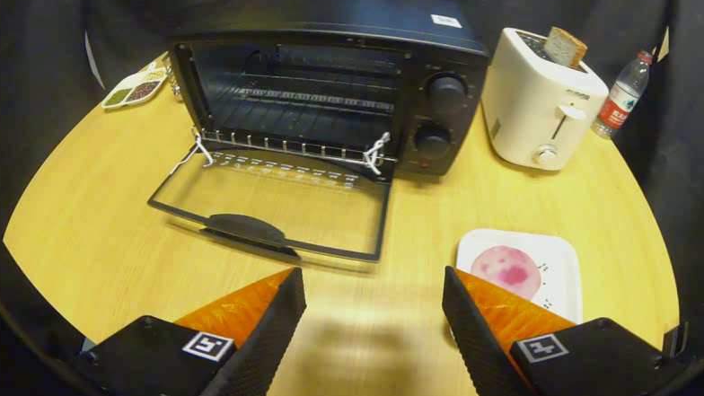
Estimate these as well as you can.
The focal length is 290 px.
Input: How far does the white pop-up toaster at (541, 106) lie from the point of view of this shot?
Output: Roughly 28.5 cm from the viewpoint.
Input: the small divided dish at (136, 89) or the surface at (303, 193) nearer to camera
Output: The surface at (303, 193), I think.
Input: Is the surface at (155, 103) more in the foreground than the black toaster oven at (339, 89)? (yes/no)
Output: no
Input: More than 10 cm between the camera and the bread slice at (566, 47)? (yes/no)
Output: yes
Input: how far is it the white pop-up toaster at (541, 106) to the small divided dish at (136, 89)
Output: About 72.6 cm apart.
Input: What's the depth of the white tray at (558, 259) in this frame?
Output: The white tray at (558, 259) sits about 27.7 cm away.
